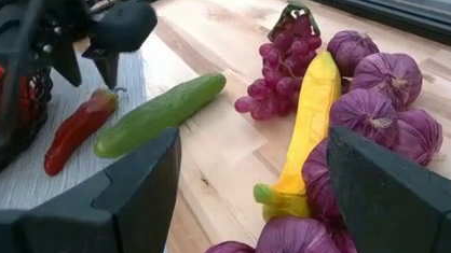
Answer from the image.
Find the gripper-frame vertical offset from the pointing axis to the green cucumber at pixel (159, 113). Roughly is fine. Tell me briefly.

Shift 4 inches down.

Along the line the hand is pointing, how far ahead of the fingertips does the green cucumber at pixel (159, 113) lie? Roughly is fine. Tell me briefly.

10 inches more.

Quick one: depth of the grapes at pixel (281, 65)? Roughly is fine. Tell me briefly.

The grapes at pixel (281, 65) sit about 14 inches away.

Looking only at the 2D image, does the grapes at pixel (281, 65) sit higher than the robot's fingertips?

Yes.

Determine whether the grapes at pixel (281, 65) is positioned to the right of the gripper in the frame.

Yes.

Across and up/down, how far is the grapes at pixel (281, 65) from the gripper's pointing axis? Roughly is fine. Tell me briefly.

You'd move 2 inches right and 2 inches down.

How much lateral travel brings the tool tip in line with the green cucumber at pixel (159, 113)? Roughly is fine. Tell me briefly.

3 inches left, roughly.

